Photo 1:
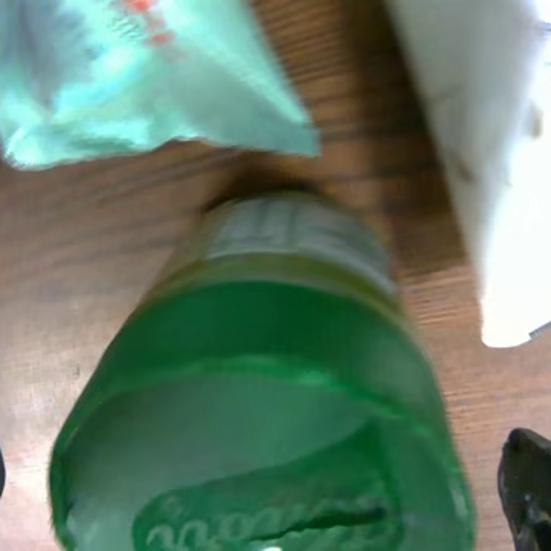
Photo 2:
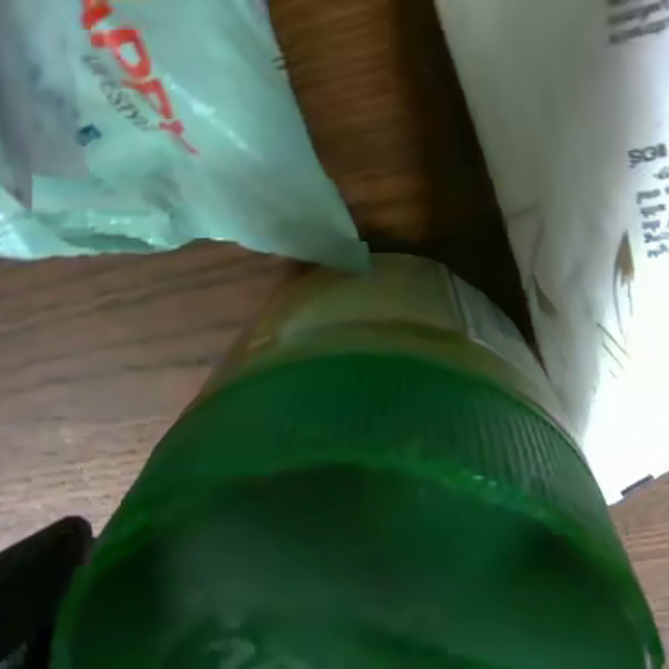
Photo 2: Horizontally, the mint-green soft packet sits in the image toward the left.
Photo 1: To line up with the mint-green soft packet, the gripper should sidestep left.
